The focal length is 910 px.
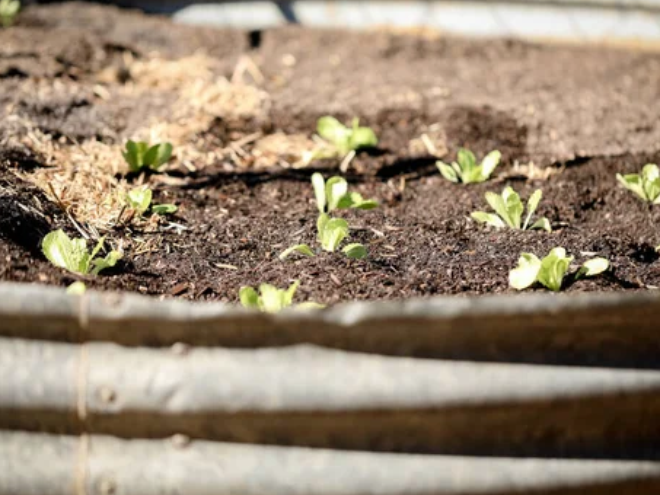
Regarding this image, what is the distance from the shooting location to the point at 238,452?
1769mm

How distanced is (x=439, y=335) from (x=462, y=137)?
2.25 metres

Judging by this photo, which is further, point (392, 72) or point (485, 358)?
point (392, 72)

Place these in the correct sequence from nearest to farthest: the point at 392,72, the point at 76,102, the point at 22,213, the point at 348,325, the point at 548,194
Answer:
the point at 348,325 → the point at 22,213 → the point at 548,194 → the point at 76,102 → the point at 392,72

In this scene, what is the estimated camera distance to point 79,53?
478 cm

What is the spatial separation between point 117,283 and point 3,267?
11.0 inches

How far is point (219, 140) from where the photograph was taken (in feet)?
12.5

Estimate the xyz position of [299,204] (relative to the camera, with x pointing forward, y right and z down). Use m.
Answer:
(3.20, -0.11, -0.15)

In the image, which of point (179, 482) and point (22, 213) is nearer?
point (179, 482)

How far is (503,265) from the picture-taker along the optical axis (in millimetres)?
2553

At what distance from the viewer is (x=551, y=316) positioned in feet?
5.69

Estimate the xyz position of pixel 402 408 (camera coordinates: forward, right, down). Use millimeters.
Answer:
(1737, 140, 309)

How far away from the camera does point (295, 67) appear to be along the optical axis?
4.97 meters

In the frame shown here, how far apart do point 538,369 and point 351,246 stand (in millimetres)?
914

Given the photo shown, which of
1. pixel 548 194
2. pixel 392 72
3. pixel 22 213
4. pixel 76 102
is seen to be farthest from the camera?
pixel 392 72

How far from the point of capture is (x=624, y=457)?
70.8 inches

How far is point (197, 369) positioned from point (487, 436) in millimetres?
580

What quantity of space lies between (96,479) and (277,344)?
0.44 m

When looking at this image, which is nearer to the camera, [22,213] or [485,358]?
[485,358]

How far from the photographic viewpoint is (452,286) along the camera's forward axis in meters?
2.43

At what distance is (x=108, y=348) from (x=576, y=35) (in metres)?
4.38

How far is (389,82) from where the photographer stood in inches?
185

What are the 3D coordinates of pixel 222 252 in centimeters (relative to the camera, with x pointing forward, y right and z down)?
(271, -32, 2)
